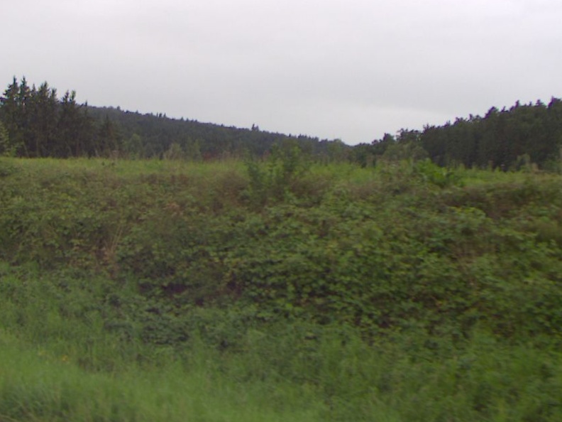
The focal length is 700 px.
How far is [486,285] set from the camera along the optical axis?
877cm

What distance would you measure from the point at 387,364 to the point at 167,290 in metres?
3.30

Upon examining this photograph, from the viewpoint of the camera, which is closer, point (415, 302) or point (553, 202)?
point (415, 302)

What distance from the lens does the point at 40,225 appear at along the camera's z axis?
1076 cm

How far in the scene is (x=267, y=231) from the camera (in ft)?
33.5

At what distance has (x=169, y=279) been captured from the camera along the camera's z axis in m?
9.71

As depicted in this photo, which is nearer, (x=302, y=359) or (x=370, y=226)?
(x=302, y=359)

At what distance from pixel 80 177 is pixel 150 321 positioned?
14.8 ft

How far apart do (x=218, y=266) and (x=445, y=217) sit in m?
3.09

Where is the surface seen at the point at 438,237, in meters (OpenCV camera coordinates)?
(1.92, 0.33, 9.47)

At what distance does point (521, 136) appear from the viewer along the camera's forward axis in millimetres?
11042

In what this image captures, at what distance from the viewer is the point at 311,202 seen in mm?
10917

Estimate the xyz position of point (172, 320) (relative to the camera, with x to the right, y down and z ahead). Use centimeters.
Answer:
(-143, 139, 915)

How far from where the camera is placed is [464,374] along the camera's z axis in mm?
7696

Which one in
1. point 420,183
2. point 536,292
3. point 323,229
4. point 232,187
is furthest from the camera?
point 232,187

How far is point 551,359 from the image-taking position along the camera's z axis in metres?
7.77

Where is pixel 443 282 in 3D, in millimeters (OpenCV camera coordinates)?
(1880, 823, 8958)

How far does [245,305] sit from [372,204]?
8.55ft

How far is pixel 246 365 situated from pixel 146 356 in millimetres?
1301

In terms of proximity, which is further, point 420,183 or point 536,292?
point 420,183

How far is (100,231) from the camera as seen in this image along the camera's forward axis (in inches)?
426

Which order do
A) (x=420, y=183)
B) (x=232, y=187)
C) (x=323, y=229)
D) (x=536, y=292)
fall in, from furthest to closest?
(x=232, y=187), (x=420, y=183), (x=323, y=229), (x=536, y=292)

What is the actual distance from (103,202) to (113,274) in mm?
1631
